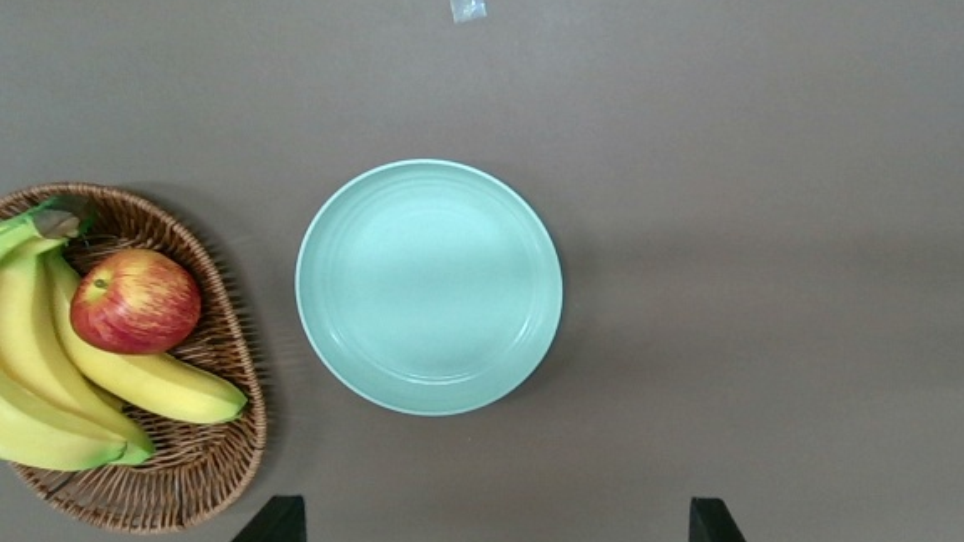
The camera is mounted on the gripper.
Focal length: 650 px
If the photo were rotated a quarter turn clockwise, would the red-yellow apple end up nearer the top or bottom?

Top

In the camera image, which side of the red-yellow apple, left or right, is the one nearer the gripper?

Right

